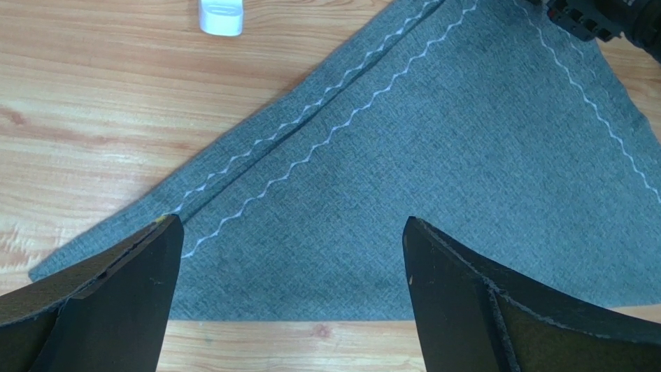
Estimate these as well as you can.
<question>what is distance between the spot at pixel (550, 276) and the spot at pixel (171, 115)
Answer in inches.</question>
<answer>About 14.4 inches.</answer>
<question>what is distance between the spot at pixel (9, 318) and the spot at pixel (580, 134)
Answer in inches.</question>
<answer>About 18.7 inches.</answer>
<question>what is distance between the spot at pixel (531, 152) and the spot at pixel (234, 92)
Answer in inches.</question>
<answer>About 10.6 inches.</answer>
<question>Estimate the distance from the camera to the spot at pixel (9, 318). Answer in inches.</question>
<answer>It's about 2.5 inches away.</answer>
<question>closer one? the spot at pixel (608, 129) / the spot at pixel (234, 92)</question>
<answer>The spot at pixel (234, 92) is closest.</answer>
<question>Find the distance between the spot at pixel (550, 276) and the camera. Answer in inches.</question>
<answer>17.3 inches from the camera.</answer>
<question>Is it the spot at pixel (171, 115) or the spot at pixel (531, 152) that's closer to the camera?</question>
<answer>It looks like the spot at pixel (171, 115) is nearer.</answer>
